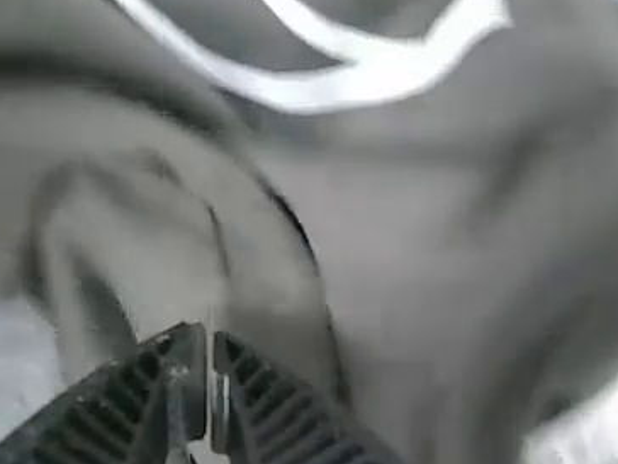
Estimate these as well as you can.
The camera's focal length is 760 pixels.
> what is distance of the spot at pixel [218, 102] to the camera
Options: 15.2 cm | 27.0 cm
15.2 cm
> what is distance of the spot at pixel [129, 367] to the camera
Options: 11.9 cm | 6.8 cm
11.9 cm
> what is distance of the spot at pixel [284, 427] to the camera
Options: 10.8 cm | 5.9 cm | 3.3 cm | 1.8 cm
10.8 cm
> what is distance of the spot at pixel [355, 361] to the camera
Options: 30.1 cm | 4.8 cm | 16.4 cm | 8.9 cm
16.4 cm
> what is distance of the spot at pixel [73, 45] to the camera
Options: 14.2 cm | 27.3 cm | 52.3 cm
14.2 cm
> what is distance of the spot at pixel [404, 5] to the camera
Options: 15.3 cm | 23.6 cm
15.3 cm
